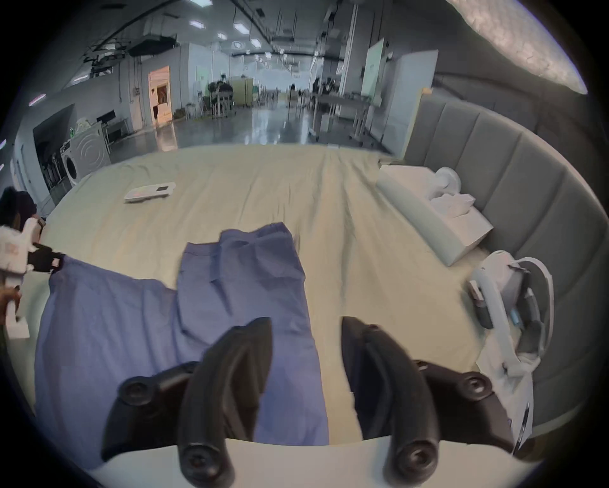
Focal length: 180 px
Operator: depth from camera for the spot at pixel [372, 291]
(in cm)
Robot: 23.4cm from the camera.
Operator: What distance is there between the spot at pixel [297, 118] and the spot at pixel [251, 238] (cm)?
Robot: roughly 465.4cm
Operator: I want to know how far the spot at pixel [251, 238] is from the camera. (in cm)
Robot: Roughly 24.7cm.
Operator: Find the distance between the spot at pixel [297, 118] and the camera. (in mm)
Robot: Its depth is about 3745mm.
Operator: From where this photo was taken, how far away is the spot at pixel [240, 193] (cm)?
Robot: Depth: 37.0cm.
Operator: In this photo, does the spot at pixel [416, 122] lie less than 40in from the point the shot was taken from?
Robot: yes
